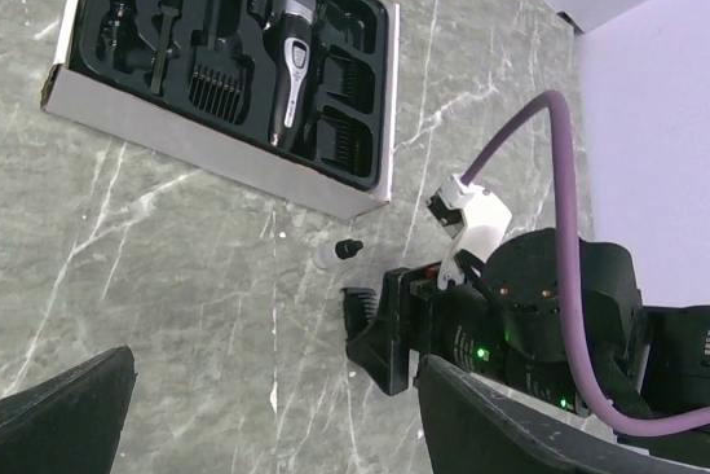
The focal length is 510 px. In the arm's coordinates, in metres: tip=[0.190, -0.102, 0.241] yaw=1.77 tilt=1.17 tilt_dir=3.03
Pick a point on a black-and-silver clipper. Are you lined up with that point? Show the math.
Black-and-silver clipper: at (292, 66)
Where the gripper would land if it went straight down: (80, 380)
Gap right in the picture ≈ 0.127 m
Gap up in the picture ≈ 0.255 m
Picture right, in the arm's axes = (cos(yaw), sin(yaw)) = (cos(1.77), sin(1.77)) = (-0.198, 0.980)
Picture up, in the arm's axes = (-sin(yaw), cos(yaw)) = (-0.980, -0.198)
Move = gap right × picture right + gap up × picture up = 0.127 × (-0.198, 0.980) + 0.255 × (-0.980, -0.198) = (-0.275, 0.074) m
Goal = tip + move = (0.190, -0.102) + (-0.275, 0.074) = (-0.085, -0.028) m
Length of the move = √((-0.275)² + 0.074²) = 0.285 m
Lined up (within 0.02 m)? 0.285 ≥ 0.02, so no
